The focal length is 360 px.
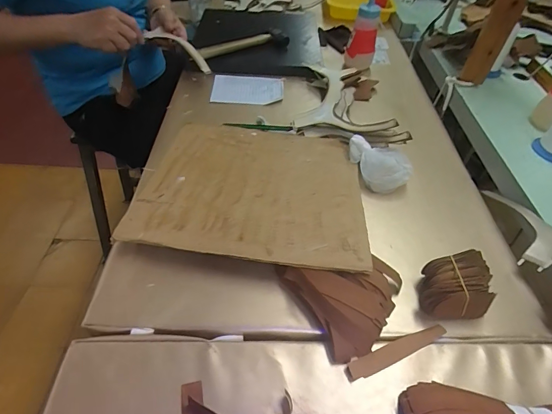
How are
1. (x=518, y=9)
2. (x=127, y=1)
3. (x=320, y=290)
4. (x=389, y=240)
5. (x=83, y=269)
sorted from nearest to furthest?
(x=320, y=290) < (x=389, y=240) < (x=518, y=9) < (x=127, y=1) < (x=83, y=269)

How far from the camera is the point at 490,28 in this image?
62.6 centimetres

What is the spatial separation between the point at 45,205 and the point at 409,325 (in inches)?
54.61

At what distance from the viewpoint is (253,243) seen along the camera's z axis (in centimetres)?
43.4

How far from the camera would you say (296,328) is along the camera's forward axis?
394mm

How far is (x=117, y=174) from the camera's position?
1.333 m

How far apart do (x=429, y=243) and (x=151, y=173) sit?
40.6cm

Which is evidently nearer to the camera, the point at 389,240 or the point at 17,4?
the point at 389,240

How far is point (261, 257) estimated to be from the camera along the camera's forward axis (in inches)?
16.32

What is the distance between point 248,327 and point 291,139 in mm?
326

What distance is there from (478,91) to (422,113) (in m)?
0.134

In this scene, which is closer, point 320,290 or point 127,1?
point 320,290

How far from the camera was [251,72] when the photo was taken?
2.379ft

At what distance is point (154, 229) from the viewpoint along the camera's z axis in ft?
1.448

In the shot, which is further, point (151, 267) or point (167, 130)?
point (167, 130)

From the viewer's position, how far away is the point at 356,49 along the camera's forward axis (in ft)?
2.446

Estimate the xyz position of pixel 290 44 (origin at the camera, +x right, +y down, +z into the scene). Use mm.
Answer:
(30, -348, 766)

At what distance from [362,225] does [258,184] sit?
0.157m

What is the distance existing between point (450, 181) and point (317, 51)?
42.4 cm

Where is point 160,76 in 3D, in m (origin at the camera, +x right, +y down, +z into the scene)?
(-0.261, -0.294, 0.804)

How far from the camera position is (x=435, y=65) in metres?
0.824

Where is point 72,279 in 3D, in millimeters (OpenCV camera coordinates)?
(-666, 236, 1166)

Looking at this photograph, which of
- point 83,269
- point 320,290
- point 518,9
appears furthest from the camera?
point 83,269
